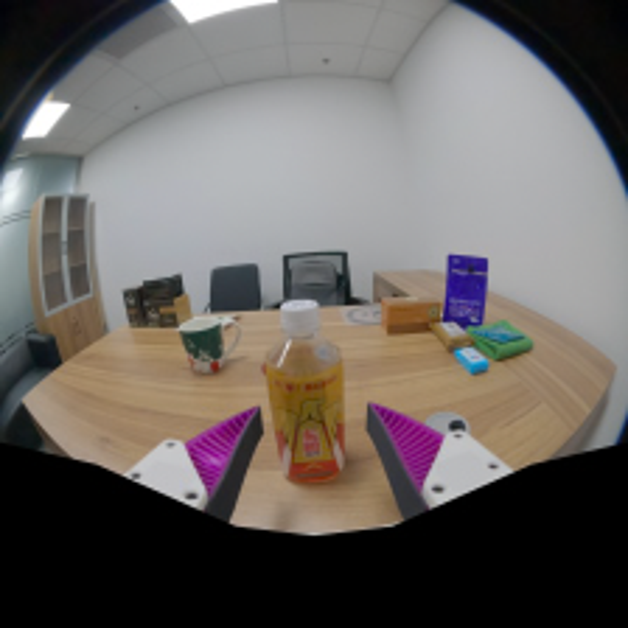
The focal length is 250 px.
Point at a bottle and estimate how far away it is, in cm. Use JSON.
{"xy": [304, 371], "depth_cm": 17.5}
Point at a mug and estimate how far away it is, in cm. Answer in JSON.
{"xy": [203, 340], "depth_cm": 41.2}
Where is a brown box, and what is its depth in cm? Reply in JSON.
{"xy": [399, 315], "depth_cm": 56.7}
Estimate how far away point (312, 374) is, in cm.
17.5
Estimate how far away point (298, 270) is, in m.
1.396
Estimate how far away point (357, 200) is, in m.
1.741
